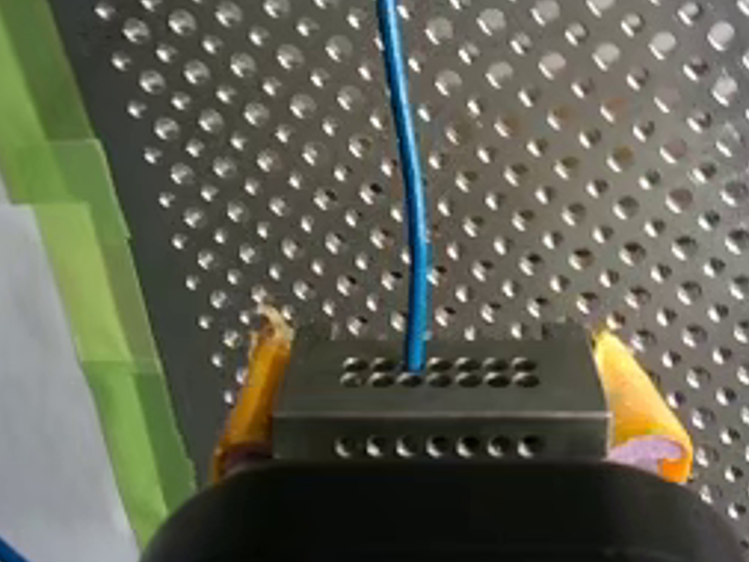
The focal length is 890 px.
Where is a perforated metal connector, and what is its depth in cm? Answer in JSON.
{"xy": [501, 403], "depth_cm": 10.6}
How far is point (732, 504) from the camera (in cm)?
39.6
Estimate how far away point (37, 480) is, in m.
0.467
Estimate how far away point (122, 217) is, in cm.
39.0
